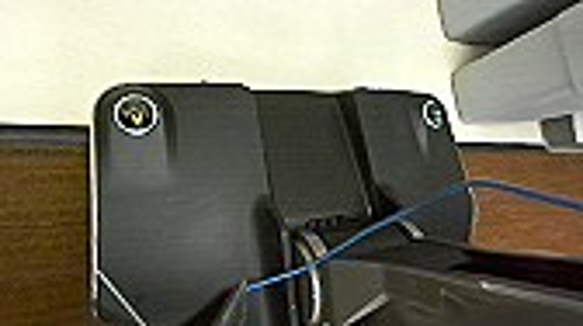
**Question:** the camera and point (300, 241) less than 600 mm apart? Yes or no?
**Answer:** Yes

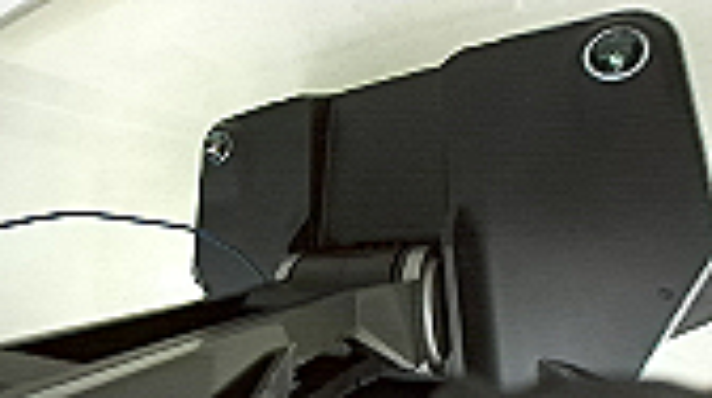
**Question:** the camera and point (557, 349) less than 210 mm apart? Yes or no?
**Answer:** No

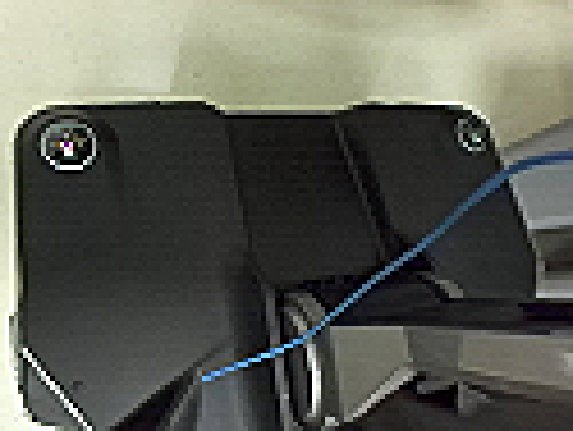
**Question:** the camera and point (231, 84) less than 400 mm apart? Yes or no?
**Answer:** No

